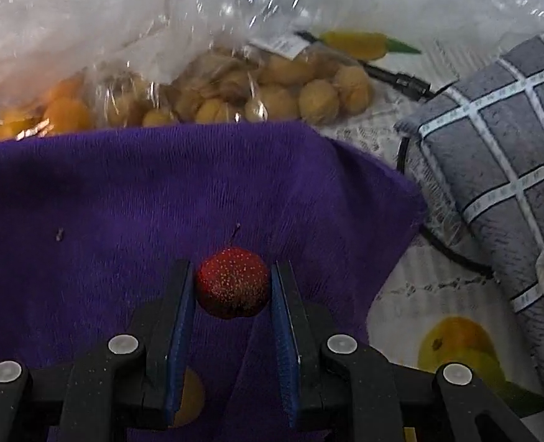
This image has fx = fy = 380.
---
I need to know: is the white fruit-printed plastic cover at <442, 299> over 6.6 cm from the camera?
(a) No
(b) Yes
(b) Yes
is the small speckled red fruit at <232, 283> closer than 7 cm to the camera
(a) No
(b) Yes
(a) No
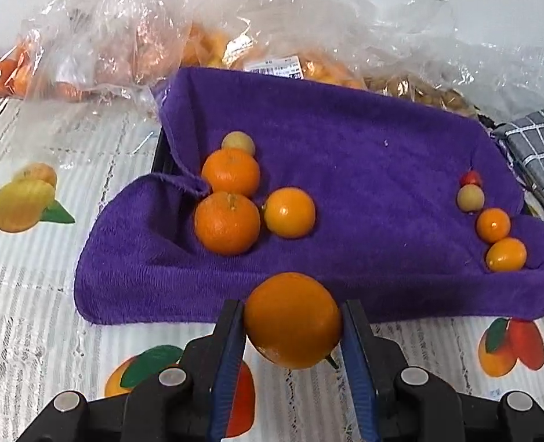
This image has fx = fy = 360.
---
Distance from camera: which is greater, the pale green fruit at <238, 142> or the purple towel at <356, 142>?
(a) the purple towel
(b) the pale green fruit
(a) the purple towel
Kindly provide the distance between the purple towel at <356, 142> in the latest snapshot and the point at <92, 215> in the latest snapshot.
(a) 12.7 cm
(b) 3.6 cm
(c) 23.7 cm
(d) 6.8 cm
(c) 23.7 cm
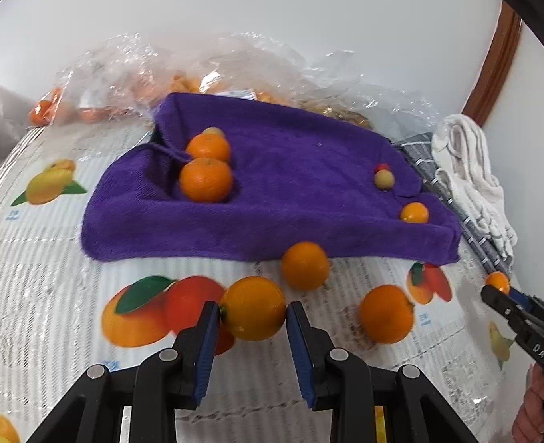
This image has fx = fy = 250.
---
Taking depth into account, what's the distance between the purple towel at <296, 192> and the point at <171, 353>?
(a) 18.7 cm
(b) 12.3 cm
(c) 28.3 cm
(a) 18.7 cm
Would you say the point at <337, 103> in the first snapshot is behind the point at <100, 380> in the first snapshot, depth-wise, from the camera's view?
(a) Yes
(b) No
(a) Yes
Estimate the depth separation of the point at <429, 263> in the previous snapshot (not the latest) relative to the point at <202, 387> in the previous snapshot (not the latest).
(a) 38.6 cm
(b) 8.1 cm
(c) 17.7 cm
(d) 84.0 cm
(c) 17.7 cm
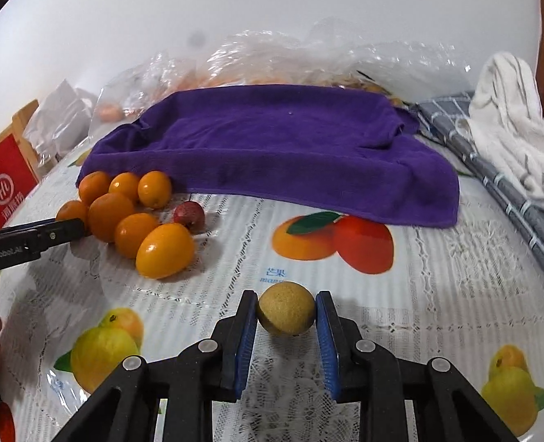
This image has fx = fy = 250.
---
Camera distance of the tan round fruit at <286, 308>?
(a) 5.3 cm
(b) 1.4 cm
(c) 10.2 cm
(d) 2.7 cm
(c) 10.2 cm
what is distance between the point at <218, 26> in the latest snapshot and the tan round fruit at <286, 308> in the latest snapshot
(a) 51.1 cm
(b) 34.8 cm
(a) 51.1 cm
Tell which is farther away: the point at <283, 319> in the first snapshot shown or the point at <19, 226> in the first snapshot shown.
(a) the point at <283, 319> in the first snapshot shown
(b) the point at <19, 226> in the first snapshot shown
(b) the point at <19, 226> in the first snapshot shown
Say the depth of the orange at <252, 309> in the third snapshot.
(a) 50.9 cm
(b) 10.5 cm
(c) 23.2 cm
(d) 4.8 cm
(b) 10.5 cm
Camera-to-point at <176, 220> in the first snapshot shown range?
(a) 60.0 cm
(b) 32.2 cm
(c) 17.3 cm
(c) 17.3 cm
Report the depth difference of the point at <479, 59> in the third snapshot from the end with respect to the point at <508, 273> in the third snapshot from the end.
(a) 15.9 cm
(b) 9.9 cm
(b) 9.9 cm
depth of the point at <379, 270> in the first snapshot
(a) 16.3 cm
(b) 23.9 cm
(a) 16.3 cm
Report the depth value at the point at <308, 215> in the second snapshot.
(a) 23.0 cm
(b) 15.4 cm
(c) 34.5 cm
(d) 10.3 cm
(a) 23.0 cm
